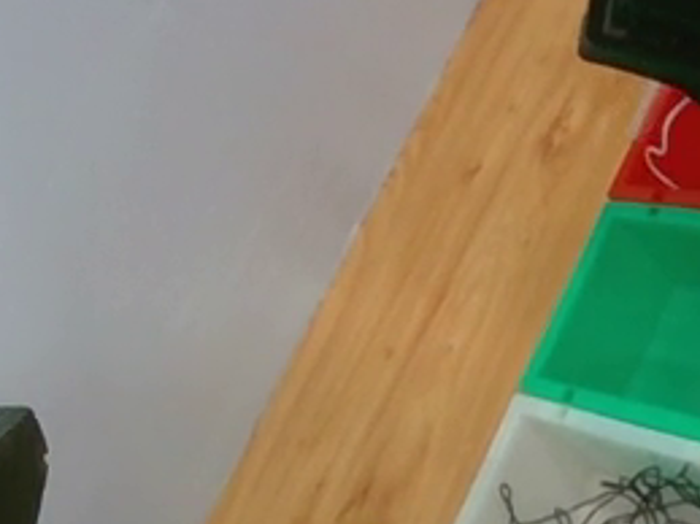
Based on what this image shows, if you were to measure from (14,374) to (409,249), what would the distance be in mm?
294

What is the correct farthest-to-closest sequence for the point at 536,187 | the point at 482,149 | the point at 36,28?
1. the point at 482,149
2. the point at 536,187
3. the point at 36,28

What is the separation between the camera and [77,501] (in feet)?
2.60

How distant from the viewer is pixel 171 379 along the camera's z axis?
0.83 meters

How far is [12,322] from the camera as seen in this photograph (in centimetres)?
74.8

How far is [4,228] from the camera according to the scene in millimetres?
737

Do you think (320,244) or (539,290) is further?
(320,244)

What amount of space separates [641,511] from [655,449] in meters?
0.07

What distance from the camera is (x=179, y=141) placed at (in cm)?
80.9

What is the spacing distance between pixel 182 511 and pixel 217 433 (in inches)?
2.43

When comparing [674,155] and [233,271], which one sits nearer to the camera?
[674,155]

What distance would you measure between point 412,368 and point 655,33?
35.7cm

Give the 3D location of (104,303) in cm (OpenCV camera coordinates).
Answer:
(-16.5, 2.8, 78.7)

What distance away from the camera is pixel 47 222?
754mm

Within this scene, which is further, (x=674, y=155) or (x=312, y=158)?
(x=312, y=158)

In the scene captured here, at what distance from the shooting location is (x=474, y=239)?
0.82 meters

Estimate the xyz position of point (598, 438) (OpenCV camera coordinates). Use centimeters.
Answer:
(12.4, 8.8, 57.6)

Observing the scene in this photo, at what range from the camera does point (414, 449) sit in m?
0.76

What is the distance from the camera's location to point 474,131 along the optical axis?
34.91 inches

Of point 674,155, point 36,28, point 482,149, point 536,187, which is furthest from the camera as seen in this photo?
point 482,149

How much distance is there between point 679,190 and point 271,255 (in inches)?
13.41

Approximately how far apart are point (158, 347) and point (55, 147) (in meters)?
0.16

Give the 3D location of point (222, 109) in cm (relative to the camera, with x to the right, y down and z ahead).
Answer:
(-8.9, -10.7, 82.7)
